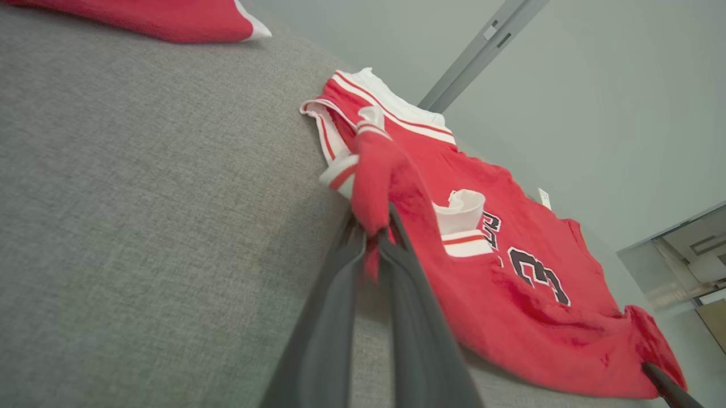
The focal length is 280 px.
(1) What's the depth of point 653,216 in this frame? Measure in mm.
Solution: Depth: 787mm.
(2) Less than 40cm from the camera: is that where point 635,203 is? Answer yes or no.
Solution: No.
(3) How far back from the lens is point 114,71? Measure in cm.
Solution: 14.1cm or so.
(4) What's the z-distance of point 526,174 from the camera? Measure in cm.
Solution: Roughly 70.1cm from the viewpoint.
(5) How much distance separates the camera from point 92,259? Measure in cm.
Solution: Roughly 9.6cm.
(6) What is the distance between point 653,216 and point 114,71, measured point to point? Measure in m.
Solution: It's about 1.199m.
